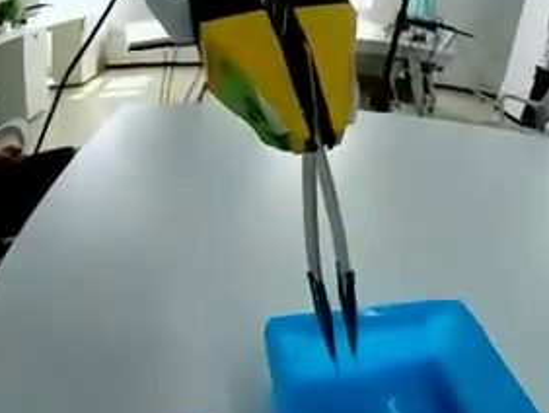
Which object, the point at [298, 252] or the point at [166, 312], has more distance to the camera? The point at [298, 252] is more distant.
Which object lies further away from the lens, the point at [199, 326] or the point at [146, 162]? Farther: the point at [146, 162]
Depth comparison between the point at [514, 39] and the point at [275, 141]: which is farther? It's the point at [514, 39].
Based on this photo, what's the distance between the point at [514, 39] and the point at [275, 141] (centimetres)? Somewhere around 475.9 centimeters.
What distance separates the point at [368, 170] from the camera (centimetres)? It's 50.9 centimeters away.
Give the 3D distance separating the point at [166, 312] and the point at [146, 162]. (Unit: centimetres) Estimated: 26.1 centimeters.
